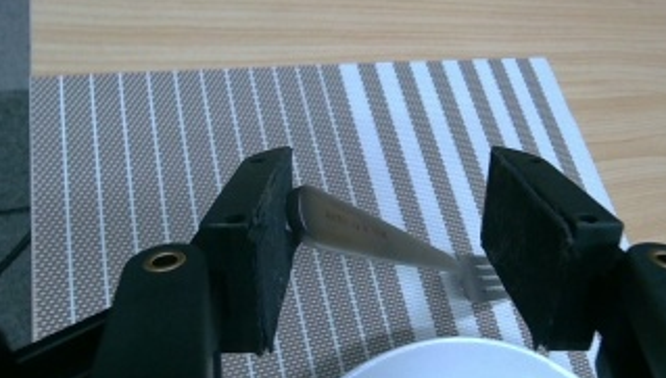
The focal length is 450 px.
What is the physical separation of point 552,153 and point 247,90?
0.610 ft

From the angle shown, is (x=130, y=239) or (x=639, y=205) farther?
(x=639, y=205)

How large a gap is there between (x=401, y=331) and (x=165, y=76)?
175mm

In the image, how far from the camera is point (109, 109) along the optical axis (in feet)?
0.75

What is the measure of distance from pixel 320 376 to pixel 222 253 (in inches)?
5.43

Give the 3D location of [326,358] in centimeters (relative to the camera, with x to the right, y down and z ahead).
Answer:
(-0.3, 7.5, 20.1)

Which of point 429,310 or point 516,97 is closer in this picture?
point 429,310

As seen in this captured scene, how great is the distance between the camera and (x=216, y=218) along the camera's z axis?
8.2 centimetres

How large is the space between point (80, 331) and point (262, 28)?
0.23 m

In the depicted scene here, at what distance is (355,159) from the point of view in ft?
0.80

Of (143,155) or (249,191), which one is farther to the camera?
(143,155)

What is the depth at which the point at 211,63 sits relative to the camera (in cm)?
24.9

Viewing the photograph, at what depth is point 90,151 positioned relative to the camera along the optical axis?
218mm

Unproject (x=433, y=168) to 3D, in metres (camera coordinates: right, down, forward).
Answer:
(0.056, -0.012, 0.251)

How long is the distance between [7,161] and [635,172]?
1.02m

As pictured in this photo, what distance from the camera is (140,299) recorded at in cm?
6.7

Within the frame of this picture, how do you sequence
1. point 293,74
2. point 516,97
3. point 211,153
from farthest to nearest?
1. point 516,97
2. point 293,74
3. point 211,153

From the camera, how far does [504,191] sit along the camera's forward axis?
9.9 centimetres

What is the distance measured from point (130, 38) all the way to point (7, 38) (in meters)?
0.97

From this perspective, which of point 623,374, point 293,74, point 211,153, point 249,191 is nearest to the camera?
point 623,374

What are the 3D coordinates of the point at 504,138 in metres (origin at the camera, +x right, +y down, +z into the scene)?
(0.104, -0.031, 0.270)

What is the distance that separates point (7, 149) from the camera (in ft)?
2.97

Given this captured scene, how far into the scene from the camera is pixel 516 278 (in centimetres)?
9.3
